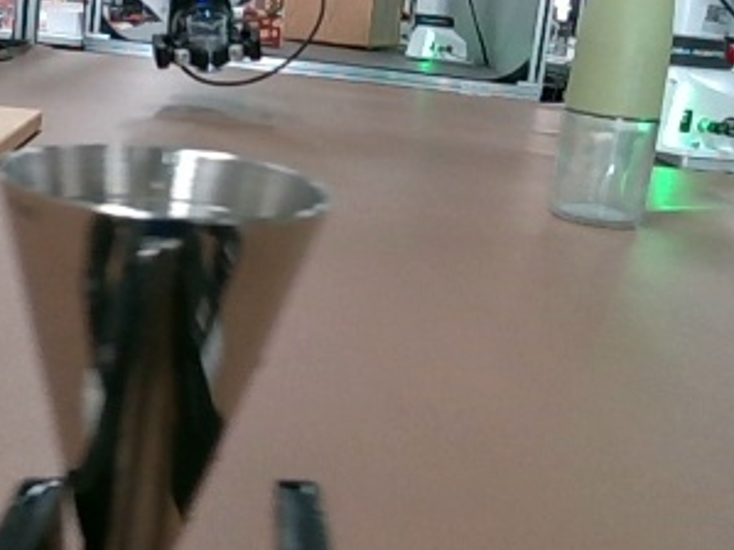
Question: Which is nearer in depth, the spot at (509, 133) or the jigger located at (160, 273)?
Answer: The jigger located at (160, 273).

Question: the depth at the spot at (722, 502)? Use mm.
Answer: 329 millimetres.

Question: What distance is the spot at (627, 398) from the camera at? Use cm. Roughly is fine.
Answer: 41 centimetres.

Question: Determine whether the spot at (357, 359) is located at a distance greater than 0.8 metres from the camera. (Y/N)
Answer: N.

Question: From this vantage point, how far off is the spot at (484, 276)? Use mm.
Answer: 559 millimetres.

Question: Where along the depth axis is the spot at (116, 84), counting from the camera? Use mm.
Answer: 1282 millimetres.

